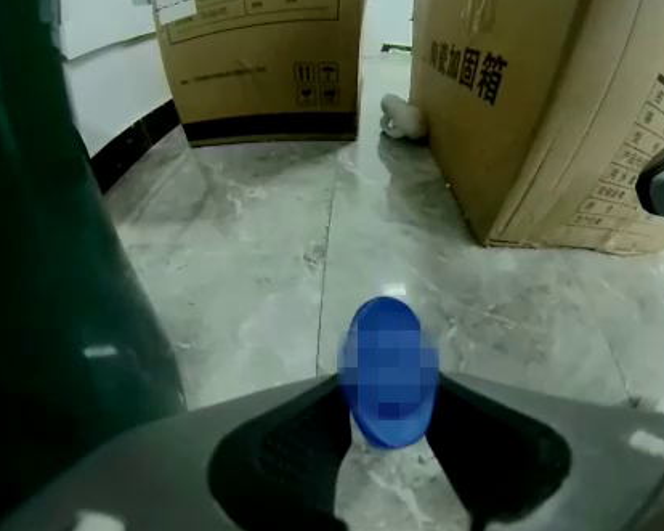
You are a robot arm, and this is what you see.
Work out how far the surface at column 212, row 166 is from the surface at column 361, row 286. 0.443 m.
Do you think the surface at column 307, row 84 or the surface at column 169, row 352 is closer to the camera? The surface at column 169, row 352.
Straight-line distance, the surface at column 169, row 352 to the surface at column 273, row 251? 0.178 m.
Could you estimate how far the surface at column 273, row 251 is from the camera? 0.338 m.
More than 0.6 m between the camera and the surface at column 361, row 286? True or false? False.
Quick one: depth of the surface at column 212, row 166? 0.505 m.
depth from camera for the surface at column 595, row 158 0.162 m.
